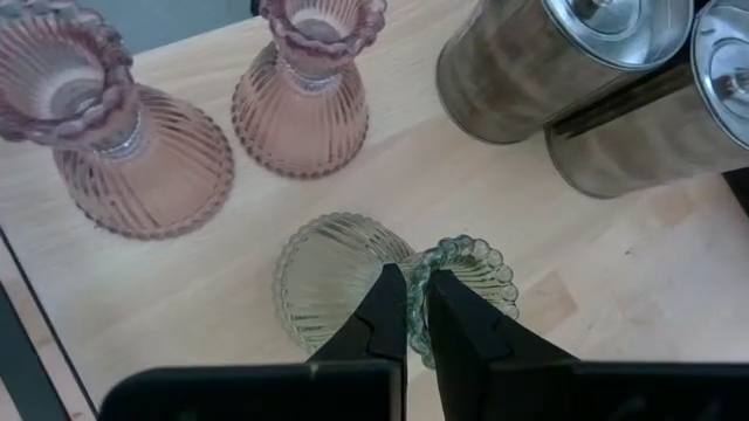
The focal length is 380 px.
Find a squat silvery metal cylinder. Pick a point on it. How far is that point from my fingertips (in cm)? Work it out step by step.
Where the fingertips would meet: pixel (412, 280), depth ≈ 11.0 cm
Squat silvery metal cylinder: pixel (540, 54), depth ≈ 14.9 cm
Ahead = object depth - fingertip depth = 14.9 - 11.0 = 3.9 cm
Right of the fingertips ≈ 5.4 cm
Down from the fingertips ≈ -8.3 cm
Straight-line distance = √(ahead² + right² + down²) = √(3.9² + 5.4² + (-8.3)²) = 10.6 cm
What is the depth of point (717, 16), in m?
0.156
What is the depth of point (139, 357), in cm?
16.4
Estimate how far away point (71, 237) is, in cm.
16.3
